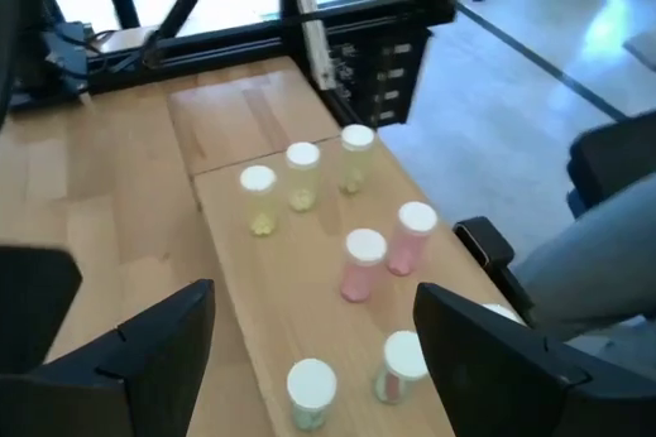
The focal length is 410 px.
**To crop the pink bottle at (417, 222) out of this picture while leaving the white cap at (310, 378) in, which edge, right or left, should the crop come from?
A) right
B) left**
A)

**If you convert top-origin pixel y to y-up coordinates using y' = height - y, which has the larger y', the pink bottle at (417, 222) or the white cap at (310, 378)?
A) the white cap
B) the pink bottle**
B)

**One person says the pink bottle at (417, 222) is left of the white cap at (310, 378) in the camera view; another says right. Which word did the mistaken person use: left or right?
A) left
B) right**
A)

